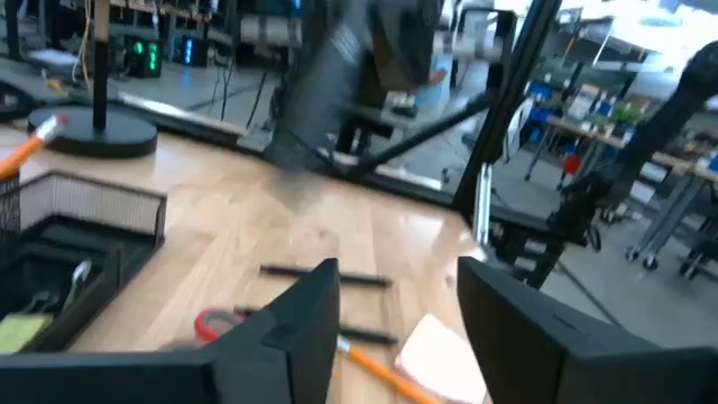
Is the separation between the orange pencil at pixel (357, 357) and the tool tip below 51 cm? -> yes
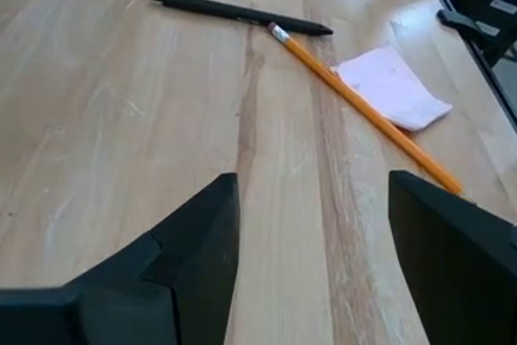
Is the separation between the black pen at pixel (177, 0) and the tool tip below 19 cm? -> no
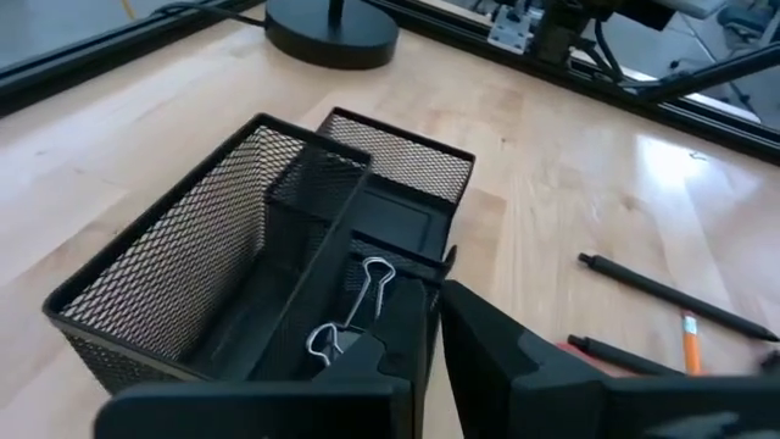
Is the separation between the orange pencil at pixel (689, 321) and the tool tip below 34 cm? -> yes
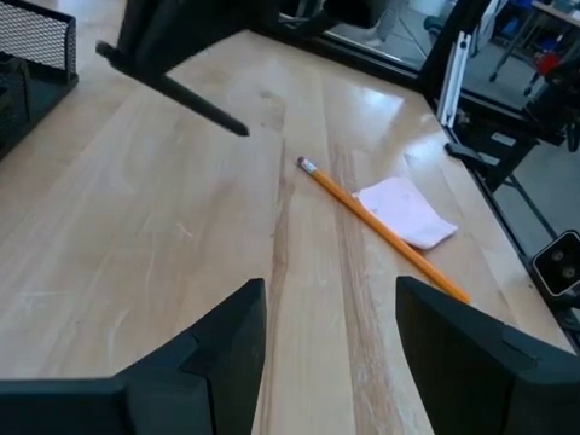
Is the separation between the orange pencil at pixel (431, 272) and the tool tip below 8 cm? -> no
